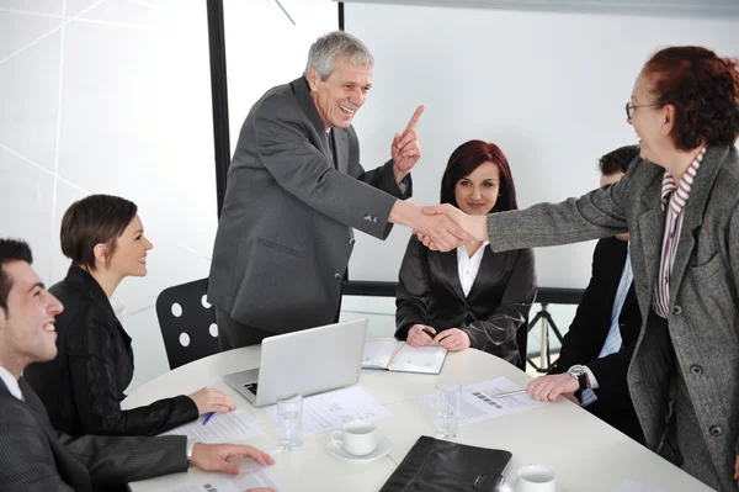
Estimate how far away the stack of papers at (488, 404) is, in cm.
188.4
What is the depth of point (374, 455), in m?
1.57
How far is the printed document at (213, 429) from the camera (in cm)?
174.1
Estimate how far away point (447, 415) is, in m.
1.68
